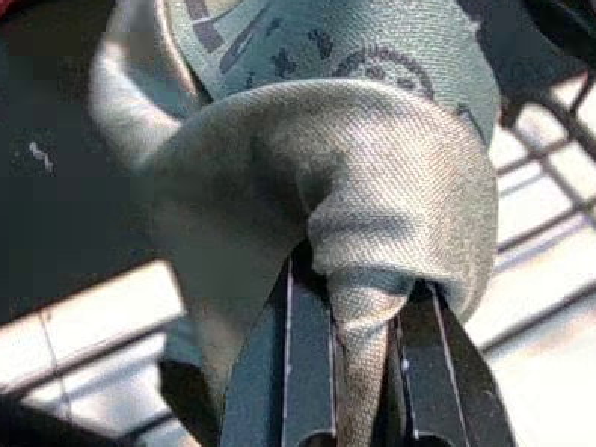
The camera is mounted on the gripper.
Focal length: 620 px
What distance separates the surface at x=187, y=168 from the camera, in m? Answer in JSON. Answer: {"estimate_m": 0.116}
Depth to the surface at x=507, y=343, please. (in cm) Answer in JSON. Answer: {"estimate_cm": 85.5}
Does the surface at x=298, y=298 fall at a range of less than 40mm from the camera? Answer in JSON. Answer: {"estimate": false}
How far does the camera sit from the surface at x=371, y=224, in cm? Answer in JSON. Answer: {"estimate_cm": 7.7}
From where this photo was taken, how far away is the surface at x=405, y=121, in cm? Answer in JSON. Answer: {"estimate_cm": 8.2}
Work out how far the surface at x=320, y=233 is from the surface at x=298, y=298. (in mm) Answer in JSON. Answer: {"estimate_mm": 9}
